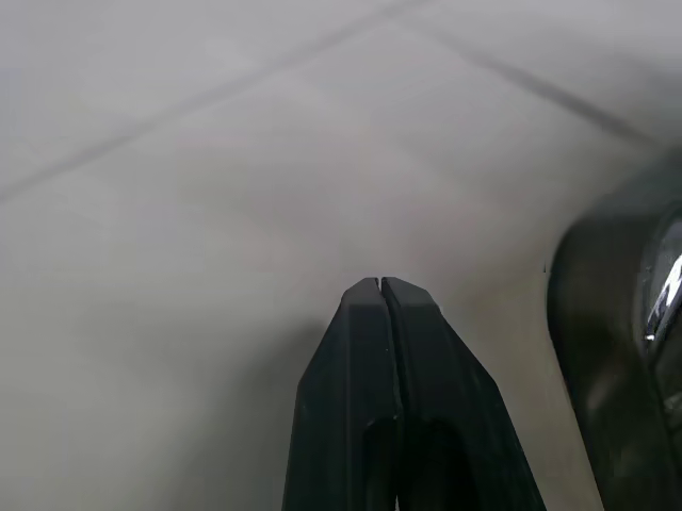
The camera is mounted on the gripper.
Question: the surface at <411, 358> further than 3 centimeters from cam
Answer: Yep

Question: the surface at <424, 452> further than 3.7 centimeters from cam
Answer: Yep

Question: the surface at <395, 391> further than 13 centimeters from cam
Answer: Nope

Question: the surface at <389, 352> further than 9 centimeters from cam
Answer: Nope

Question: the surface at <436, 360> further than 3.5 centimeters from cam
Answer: Yep

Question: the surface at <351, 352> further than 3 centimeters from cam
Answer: Yep

